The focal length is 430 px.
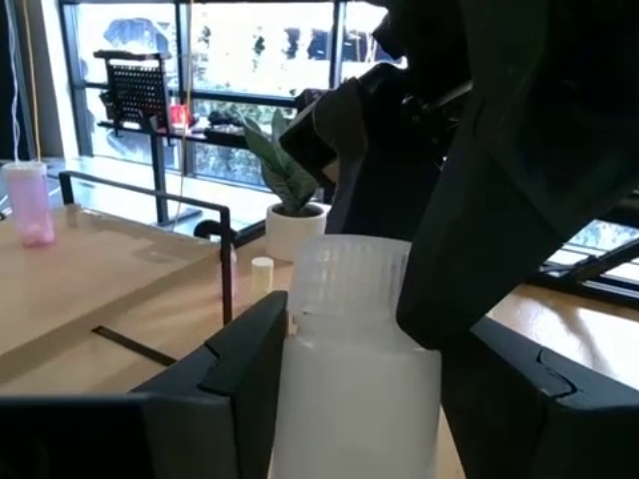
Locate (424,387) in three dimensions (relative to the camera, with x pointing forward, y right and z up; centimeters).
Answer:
(8.5, 2.1, -2.9)

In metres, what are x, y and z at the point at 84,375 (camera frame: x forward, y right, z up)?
(0.410, -0.226, -0.131)

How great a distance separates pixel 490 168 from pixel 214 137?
2377 millimetres

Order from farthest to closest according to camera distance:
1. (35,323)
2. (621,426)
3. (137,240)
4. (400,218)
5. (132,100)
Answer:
(132,100)
(137,240)
(35,323)
(400,218)
(621,426)

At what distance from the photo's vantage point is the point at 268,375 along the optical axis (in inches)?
3.34

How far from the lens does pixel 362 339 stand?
0.276ft

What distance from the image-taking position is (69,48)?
4.239 metres

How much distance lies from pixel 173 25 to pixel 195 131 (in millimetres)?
1868

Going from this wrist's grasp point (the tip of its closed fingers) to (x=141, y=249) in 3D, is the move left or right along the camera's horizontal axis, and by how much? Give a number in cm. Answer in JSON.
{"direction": "left", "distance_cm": 15.1}

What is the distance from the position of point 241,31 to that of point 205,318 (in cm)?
360.8

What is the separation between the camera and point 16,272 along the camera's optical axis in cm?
29.0

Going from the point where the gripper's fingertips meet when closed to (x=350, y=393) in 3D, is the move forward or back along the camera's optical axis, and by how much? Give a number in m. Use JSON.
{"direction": "back", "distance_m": 0.027}

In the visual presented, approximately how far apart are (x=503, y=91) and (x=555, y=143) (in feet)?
0.054

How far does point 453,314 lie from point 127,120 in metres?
2.806

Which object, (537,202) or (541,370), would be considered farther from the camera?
(537,202)

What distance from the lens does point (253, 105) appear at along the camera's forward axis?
369.2 cm

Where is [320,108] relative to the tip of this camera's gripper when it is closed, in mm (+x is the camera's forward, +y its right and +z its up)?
(42, -10, 66)

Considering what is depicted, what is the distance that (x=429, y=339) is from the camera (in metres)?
0.086

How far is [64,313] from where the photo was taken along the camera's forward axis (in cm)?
24.7

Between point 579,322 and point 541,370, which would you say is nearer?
point 541,370

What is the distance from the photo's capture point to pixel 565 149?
9.1cm

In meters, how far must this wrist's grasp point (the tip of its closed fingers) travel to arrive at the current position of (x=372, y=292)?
0.025

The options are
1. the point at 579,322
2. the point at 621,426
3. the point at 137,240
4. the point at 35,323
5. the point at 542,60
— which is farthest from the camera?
the point at 579,322

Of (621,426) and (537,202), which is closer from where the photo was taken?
(621,426)

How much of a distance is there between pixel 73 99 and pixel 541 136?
5.283 metres

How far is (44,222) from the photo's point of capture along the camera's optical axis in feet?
1.078

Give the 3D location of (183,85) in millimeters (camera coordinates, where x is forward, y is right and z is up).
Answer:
(3854, -1222, 1375)
